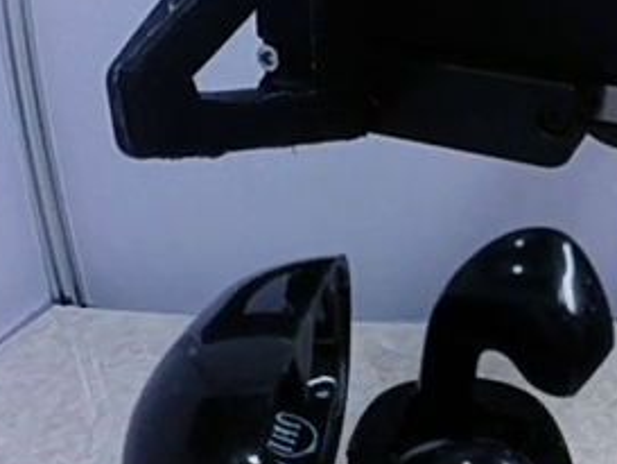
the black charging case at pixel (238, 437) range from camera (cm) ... 7.5
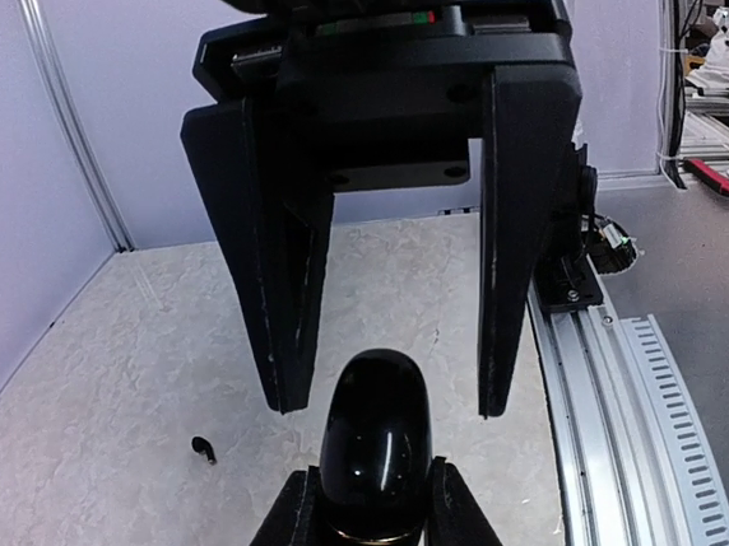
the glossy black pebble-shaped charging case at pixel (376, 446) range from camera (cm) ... 7.8
